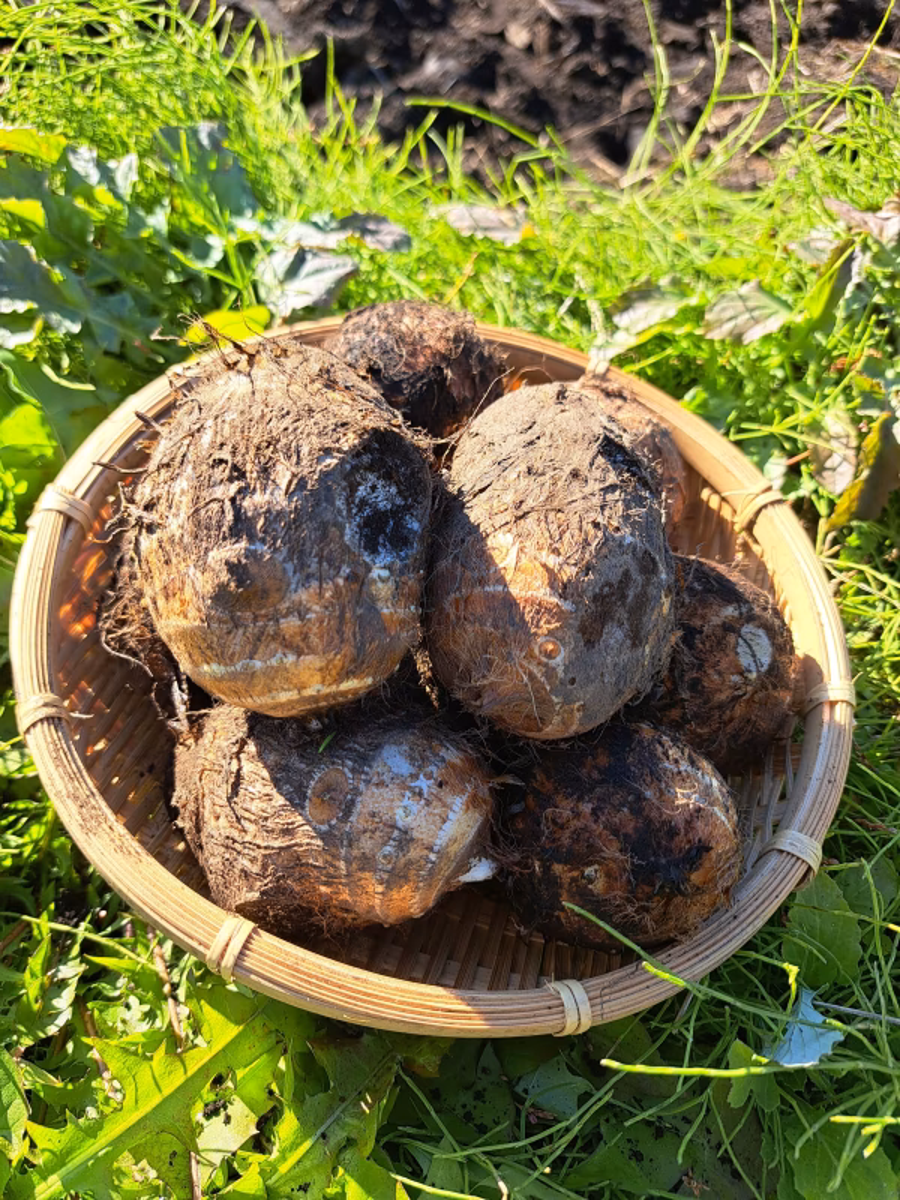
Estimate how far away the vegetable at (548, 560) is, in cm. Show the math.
Endpoints: (553, 382), (553, 739)
Physical span ≈ 12.3 cm
Span in pixels = 739 − 382 = 357 px
Focal length ≈ 830 px
Distance from the camera = focal length × physical span ÷ span in pixels = 830 × 12.3 ÷ 357 = 28.6 cm
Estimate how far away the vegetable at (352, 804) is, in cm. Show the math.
Endpoints: (175, 817), (492, 817)
Physical span ≈ 10.1 cm
Span in pixels = 492 − 175 = 317 px
Distance from the camera = focal length × physical span ÷ span in pixels = 830 × 10.1 ÷ 317 = 26.4 cm
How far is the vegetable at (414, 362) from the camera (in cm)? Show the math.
Endpoints: (348, 314), (467, 421)
Physical span ≈ 6.9 cm
Span in pixels = √((467 − 348)² + (421 − 314)²) = 160 px
Distance from the camera = focal length × physical span ÷ span in pixels = 830 × 6.9 ÷ 160 = 35.8 cm
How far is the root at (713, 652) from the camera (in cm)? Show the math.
Endpoints: (750, 580), (703, 756)
Physical span ≈ 7.1 cm
Span in pixels = √((750 − 703)² + (756 − 580)²) = 182 px
Distance from the camera = focal length × physical span ÷ span in pixels = 830 × 7.1 ÷ 182 = 32.4 cm
